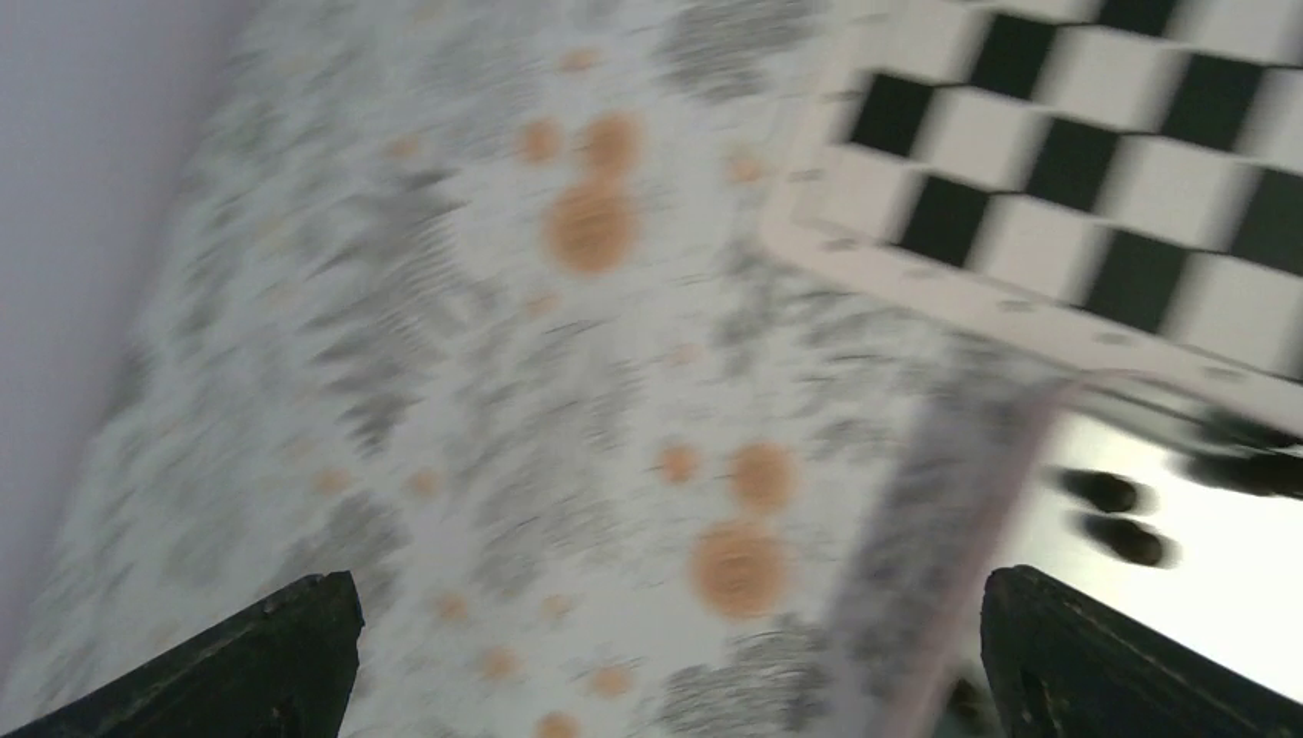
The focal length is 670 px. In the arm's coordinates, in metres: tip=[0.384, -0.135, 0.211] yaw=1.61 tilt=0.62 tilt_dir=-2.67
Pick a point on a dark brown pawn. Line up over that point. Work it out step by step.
Dark brown pawn: pixel (1119, 534)
Where the gripper would land: (804, 500)
Offset right in the picture ≈ 0.117 m
Offset up in the picture ≈ -0.012 m
Picture right, in the arm's axes = (cos(yaw), sin(yaw)) = (cos(1.61), sin(1.61)) = (-0.039, 0.999)
Picture up, in the arm's axes = (-sin(yaw), cos(yaw)) = (-0.999, -0.039)
Move = offset right × picture right + offset up × picture up = 0.117 × (-0.039, 0.999) + (-0.012) × (-0.999, -0.039) = (0.007, 0.117) m
Target = tip + move = (0.384, -0.135) + (0.007, 0.117) = (0.391, -0.018) m
Length of the move = √(0.007² + 0.117²) = 0.117 m
Lined up to begin with (within 0.02 m)? 0.117 ≥ 0.02, so no
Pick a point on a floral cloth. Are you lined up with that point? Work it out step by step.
Floral cloth: pixel (490, 392)
Where the gripper would land: (804, 500)
Offset right in the picture ≈ -0.150 m
Offset up in the picture ≈ 0.052 m
Picture right, in the arm's axes = (cos(yaw), sin(yaw)) = (cos(1.61), sin(1.61)) = (-0.039, 0.999)
Picture up, in the arm's axes = (-sin(yaw), cos(yaw)) = (-0.999, -0.039)
Move = offset right × picture right + offset up × picture up = -0.150 × (-0.039, 0.999) + 0.052 × (-0.999, -0.039) = (-0.046, -0.152) m
Target = tip + move = (0.384, -0.135) + (-0.046, -0.152) = (0.338, -0.287) m
Length of the move = √((-0.046)² + (-0.152)²) = 0.159 m
Lined up (within 0.02 m)? 0.159 ≥ 0.02, so no
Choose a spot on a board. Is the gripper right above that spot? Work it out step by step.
Board: pixel (1037, 183)
Where the gripper would land: (804, 500)
Offset right in the picture ≈ 0.098 m
Offset up in the picture ≈ 0.127 m
Picture right, in the arm's axes = (cos(yaw), sin(yaw)) = (cos(1.61), sin(1.61)) = (-0.039, 0.999)
Picture up, in the arm's axes = (-sin(yaw), cos(yaw)) = (-0.999, -0.039)
Move = offset right × picture right + offset up × picture up = 0.098 × (-0.039, 0.999) + 0.127 × (-0.999, -0.039) = (-0.131, 0.093) m
Target = tip + move = (0.384, -0.135) + (-0.131, 0.093) = (0.253, -0.042) m
Length of the move = √((-0.131)² + 0.093²) = 0.161 m
Lined up (within 0.02 m)? 0.161 ≥ 0.02, so no
